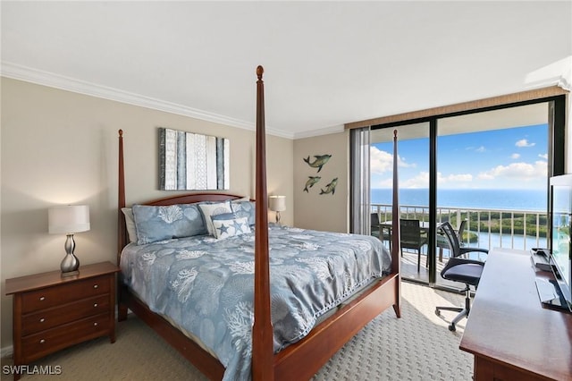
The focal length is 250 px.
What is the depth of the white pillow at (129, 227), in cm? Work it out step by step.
Opposite edges: (126, 207), (133, 242)
Physical size ≈ 38.1 cm
Apparent size = √((133 − 126)² + (242 − 207)²) = 36 px
Distance from the camera = focal length × physical size / apparent size = 250 × 38.1 / 36 = 264.6 cm
